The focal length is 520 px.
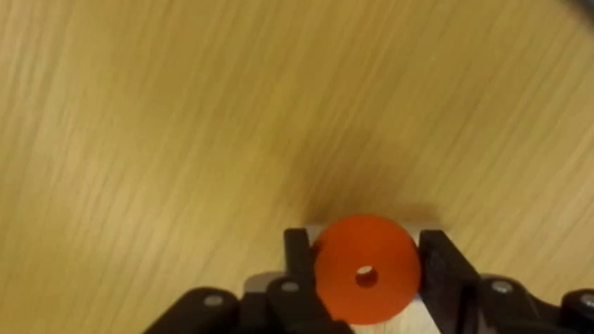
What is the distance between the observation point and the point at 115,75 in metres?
0.168

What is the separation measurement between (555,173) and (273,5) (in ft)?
0.383

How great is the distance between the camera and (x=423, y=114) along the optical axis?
0.590 ft

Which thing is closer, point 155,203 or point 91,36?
point 91,36

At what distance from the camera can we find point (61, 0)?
0.522 feet

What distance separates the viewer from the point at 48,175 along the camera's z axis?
0.180 meters

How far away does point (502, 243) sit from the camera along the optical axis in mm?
201

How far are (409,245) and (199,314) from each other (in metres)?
0.075

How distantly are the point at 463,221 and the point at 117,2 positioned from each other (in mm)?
143

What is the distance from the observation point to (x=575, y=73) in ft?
0.581

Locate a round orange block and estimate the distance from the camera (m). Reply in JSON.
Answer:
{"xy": [366, 304], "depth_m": 0.164}

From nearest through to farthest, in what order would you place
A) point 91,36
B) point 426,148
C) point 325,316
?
1. point 325,316
2. point 91,36
3. point 426,148

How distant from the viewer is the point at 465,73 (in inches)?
6.90

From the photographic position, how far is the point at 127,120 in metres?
0.174

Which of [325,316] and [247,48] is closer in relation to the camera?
[325,316]

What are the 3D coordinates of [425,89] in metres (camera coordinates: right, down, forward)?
(0.043, -0.026, 0.177)

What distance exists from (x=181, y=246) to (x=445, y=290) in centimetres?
9.9

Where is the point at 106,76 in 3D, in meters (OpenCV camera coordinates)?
(-0.063, -0.030, 0.168)
